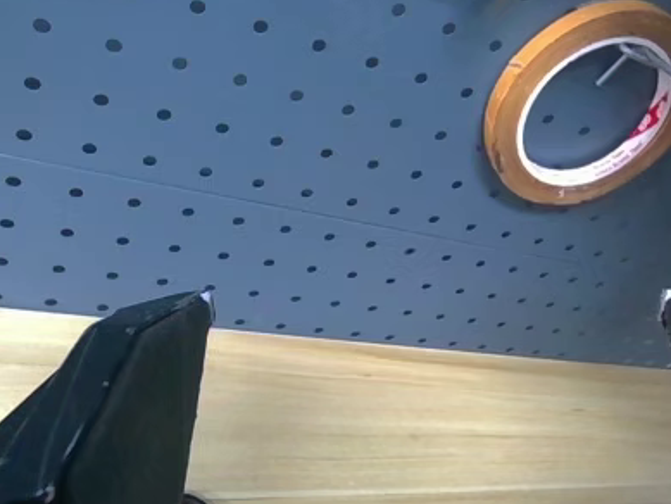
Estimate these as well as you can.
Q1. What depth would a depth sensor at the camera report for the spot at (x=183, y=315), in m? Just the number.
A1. 0.096

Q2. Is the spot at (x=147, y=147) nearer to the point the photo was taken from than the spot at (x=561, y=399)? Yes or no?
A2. yes

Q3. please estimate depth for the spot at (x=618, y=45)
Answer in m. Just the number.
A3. 0.289

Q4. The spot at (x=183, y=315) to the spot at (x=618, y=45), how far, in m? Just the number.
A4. 0.261

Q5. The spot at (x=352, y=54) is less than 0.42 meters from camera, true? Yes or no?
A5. yes

